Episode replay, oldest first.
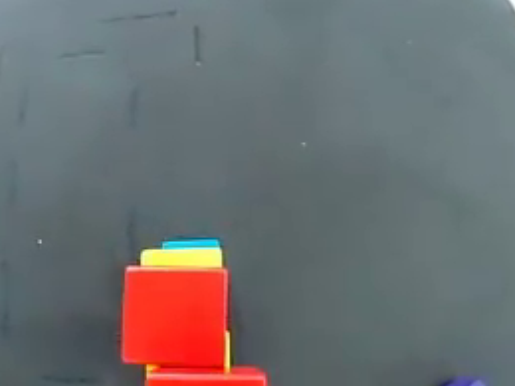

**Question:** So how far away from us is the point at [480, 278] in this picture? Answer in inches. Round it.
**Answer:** ~10 in.

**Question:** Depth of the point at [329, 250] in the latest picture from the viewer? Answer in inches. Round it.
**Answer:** ~10 in.

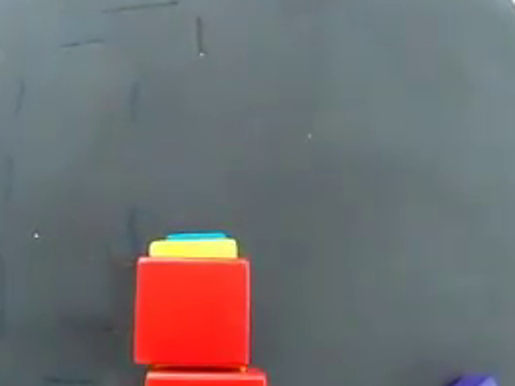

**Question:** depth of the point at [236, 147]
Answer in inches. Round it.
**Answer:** ~10 in.

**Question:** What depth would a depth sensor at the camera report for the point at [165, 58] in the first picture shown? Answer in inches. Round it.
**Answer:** ~12 in.

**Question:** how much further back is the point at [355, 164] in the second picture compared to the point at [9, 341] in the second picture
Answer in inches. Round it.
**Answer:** ~3 in.

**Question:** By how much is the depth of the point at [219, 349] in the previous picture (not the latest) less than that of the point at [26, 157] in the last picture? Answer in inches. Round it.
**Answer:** 5 in.

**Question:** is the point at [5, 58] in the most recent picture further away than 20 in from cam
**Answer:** No.

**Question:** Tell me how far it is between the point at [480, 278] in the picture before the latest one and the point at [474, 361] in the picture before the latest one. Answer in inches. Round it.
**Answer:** ~2 in.

